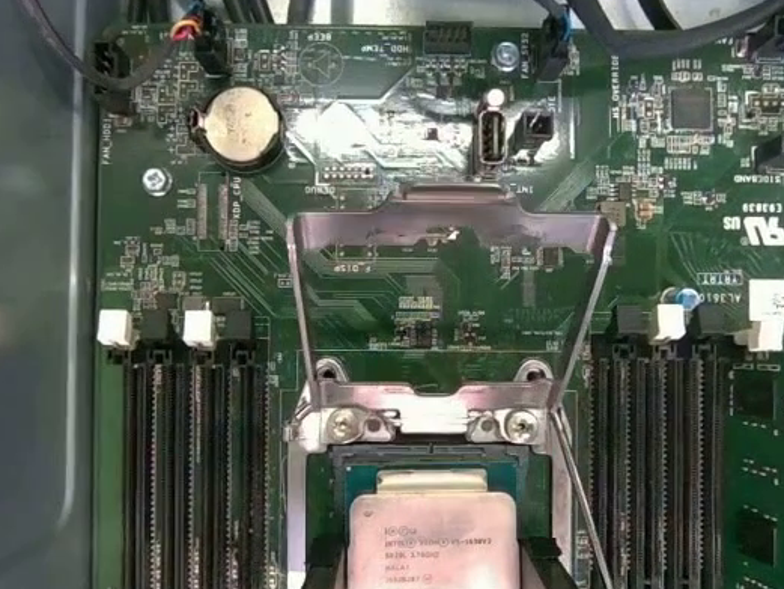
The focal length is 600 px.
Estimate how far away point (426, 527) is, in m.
0.152
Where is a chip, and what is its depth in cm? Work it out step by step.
Location: (691, 103)
Edges: (691, 88), (691, 130)
Size in the image = 130 − 88 = 42 px
Real size ≈ 1.2 cm
Distance = focal length × real size / size in the image = 600 × 1.2 / 42 = 17.1 cm
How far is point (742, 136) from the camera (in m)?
0.164
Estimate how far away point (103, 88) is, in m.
0.148
